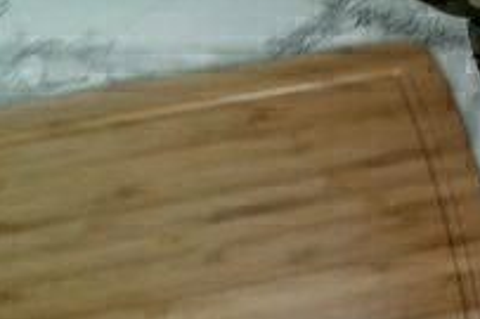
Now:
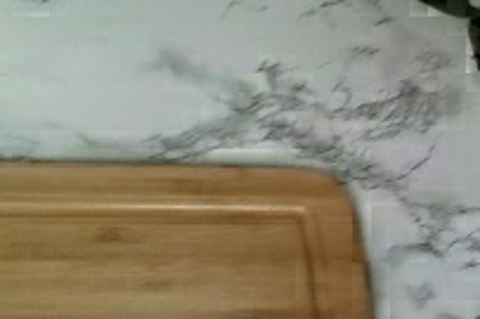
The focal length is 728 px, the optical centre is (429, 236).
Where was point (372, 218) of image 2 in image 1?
[455, 73]
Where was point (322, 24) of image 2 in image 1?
out of view
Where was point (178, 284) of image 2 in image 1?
[316, 146]
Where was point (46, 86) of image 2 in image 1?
[180, 16]
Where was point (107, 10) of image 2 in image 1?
out of view
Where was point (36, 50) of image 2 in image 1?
out of view
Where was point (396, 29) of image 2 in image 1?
out of view
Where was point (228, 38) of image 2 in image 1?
out of view
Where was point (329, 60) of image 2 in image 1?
out of view
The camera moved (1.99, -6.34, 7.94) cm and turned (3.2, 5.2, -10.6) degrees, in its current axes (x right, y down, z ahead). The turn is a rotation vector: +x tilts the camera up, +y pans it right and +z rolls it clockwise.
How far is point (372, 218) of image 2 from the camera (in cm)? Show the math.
In image 1: (455, 73)
Lens distortion: small
With the camera's turn undone = (455, 73) rotated by (-3.2, -5.2, 10.6) degrees = (415, 117)
Shift in y = 117 − 218 = -101 px
Pixels from centre = 117 − 236 = -119 px
Depth = (focal length × move down − pixels from centre × move ahead) ÷ shift = (728 × (-6.34) − (-119) × 7.94) ÷ (-101) = (-4615.52 − (-944.86)) ÷ (-101) = -3670.66 ÷ (-101) = 36.3 cm
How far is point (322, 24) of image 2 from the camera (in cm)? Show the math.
In image 1: out of view, so can't triangulate
Estimated depth ≈ 37.3 cm
